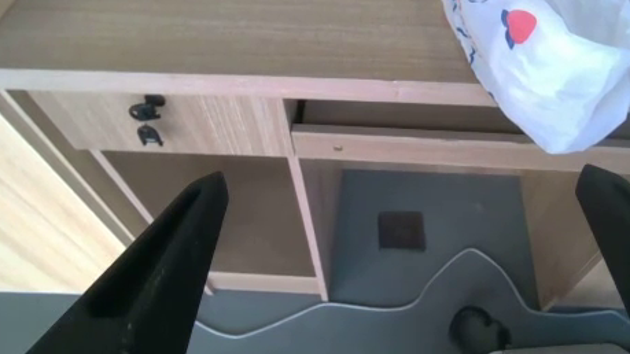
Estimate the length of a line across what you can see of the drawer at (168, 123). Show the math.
Physical size: about 26.9 cm
Opposite edges: (53, 120), (289, 127)
Apparent size = sqrt((289 - 53)^2 + (127 - 120)^2) = 236 px
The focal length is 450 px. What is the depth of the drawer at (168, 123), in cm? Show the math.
Distance from the camera = focal length * physical size / apparent size = 450 * 26.9 / 236 = 51.3 cm
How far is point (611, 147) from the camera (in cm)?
49.9
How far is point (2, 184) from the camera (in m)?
0.60
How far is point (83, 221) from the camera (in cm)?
67.4
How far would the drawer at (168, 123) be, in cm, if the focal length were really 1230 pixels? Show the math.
Distance from the camera = focal length * physical size / apparent size = 1230 * 26.9 / 236 = 140.2 cm
